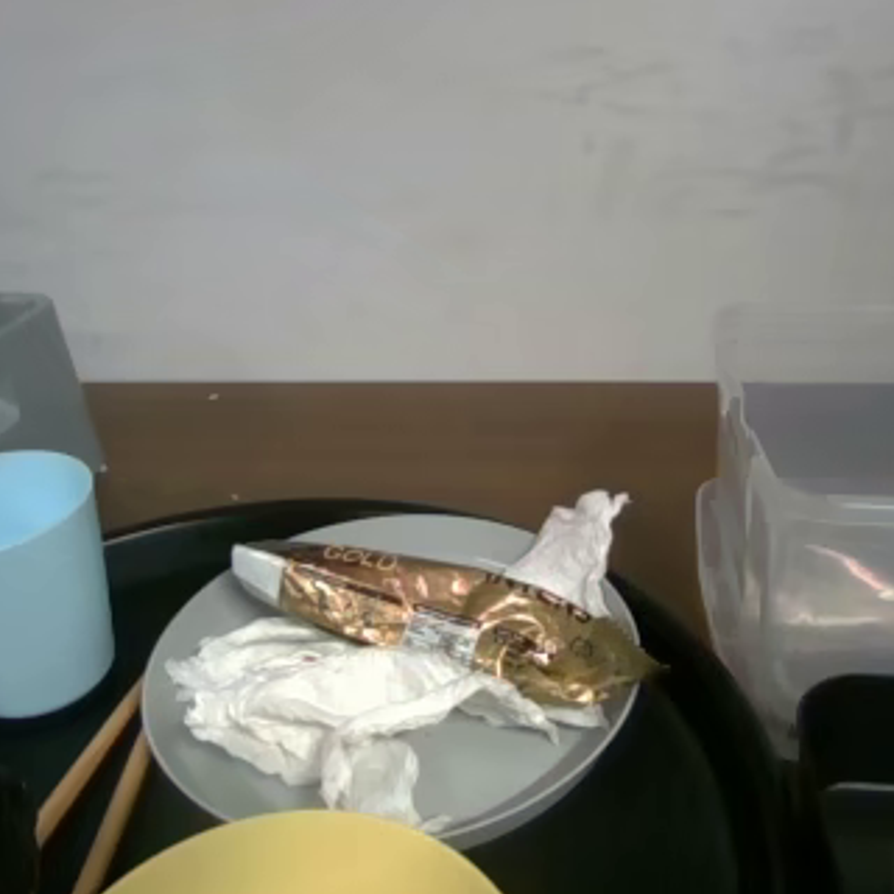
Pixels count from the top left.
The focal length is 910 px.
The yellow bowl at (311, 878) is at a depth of 25.2 cm.
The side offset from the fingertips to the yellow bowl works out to 4.2 cm left.
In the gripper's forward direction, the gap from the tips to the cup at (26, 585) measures 20.1 cm.
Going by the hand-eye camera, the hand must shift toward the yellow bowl down.
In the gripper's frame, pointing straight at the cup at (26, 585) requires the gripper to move down.
